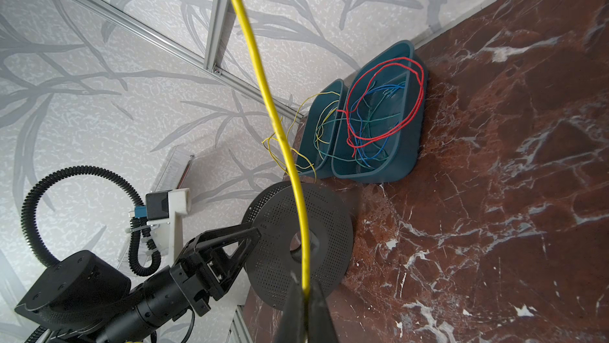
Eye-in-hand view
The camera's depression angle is 25 deg.
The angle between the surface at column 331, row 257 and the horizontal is 85 deg.
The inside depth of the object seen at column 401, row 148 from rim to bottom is 2.5 in.
